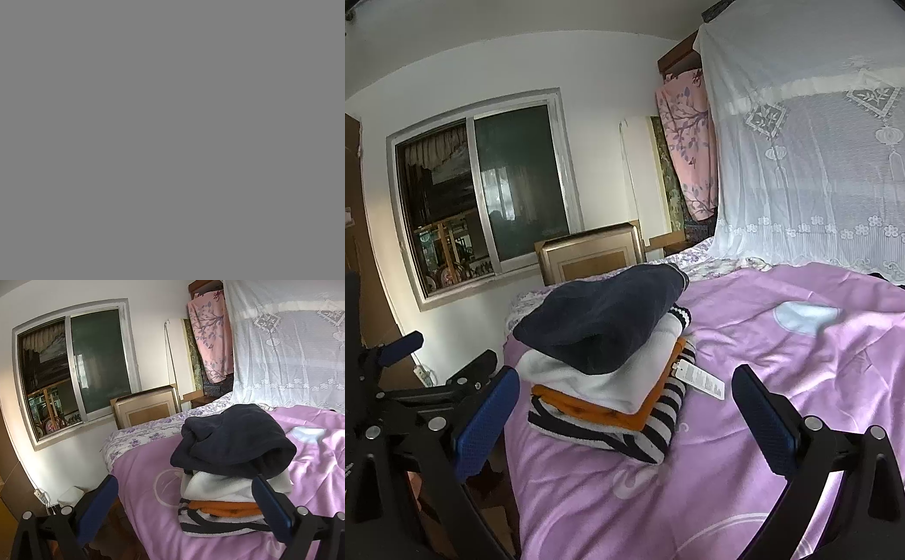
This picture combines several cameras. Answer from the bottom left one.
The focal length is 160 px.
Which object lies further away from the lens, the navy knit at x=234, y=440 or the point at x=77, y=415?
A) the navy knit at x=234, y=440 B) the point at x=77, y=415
B)
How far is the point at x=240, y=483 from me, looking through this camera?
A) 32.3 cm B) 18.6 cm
B)
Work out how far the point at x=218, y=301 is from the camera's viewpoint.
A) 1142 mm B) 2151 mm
A)
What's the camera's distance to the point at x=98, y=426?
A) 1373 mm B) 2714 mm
A)
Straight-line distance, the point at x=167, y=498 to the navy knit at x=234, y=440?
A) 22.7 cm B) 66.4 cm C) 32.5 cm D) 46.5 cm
A)
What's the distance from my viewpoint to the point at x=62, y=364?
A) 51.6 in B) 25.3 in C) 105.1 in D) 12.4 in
A)
